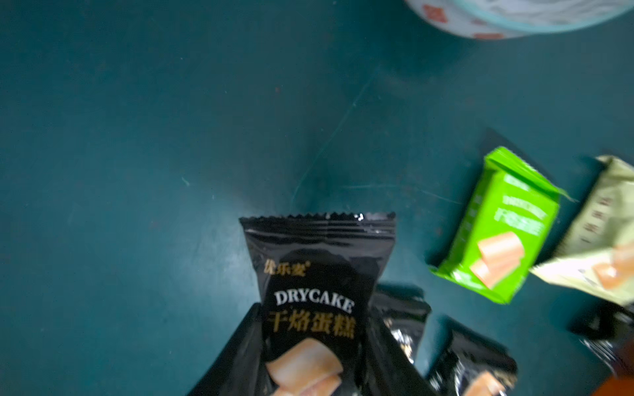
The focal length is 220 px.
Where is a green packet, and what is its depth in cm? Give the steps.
Pixel: (513, 204)
Edges: (472, 290), (530, 166)
Size in pixels = √((530 - 472)² + (290 - 166)²) = 137 px
Actual size ≈ 7.5 cm
Distance from the camera = focal length · actual size / size in pixels = 220 · 7.5 / 137 = 12.0 cm
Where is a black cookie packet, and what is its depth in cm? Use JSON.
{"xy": [474, 369], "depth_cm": 14.0}
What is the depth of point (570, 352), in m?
0.156
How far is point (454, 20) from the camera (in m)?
0.079
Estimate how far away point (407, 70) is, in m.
0.122
